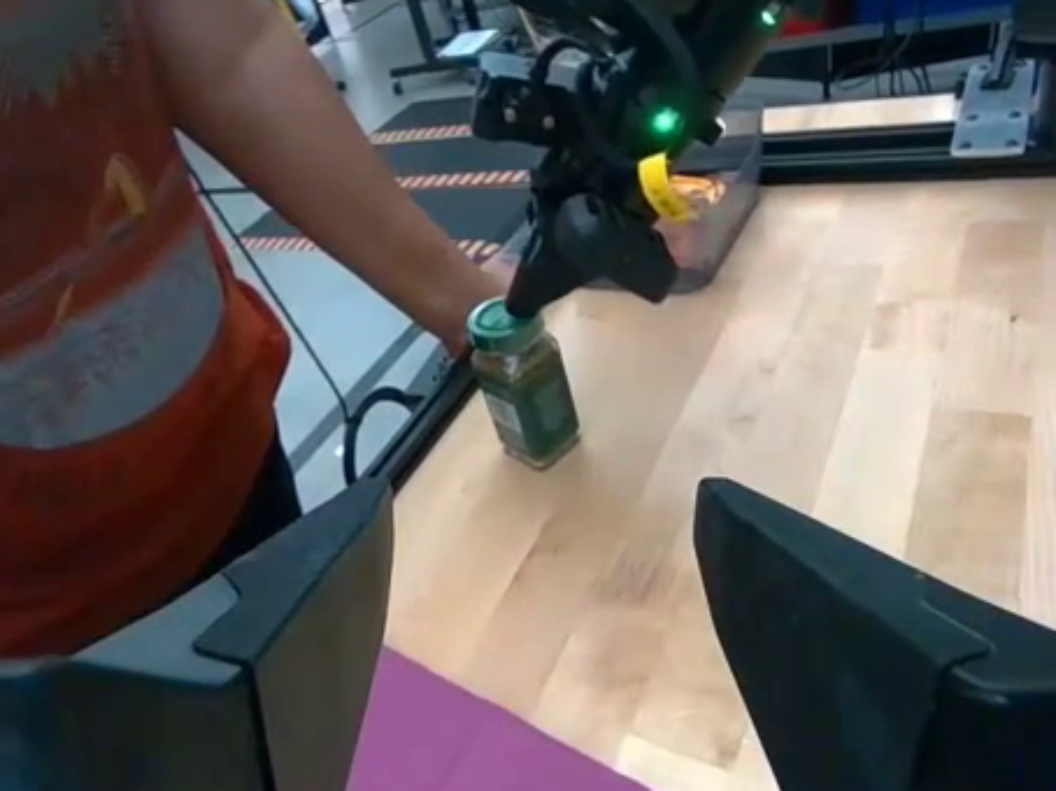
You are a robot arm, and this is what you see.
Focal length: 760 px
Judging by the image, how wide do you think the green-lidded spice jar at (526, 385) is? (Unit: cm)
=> 5.5 cm.
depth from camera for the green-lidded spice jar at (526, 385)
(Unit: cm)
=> 47.3 cm.
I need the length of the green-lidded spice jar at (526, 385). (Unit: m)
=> 0.114 m.
